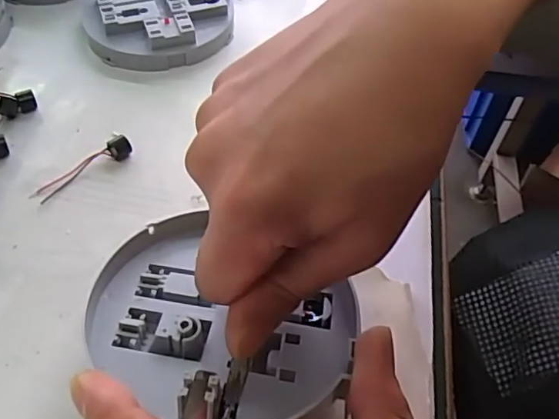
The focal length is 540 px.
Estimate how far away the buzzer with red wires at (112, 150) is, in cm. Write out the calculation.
Opposite edges: (40, 204), (129, 140)
Physical size ≈ 5.8 cm
Size in the image = √((129 − 40)² + (204 − 140)²) = 110 px
Distance from the camera = focal length × physical size / size in the image = 540 × 5.8 / 110 = 28.5 cm
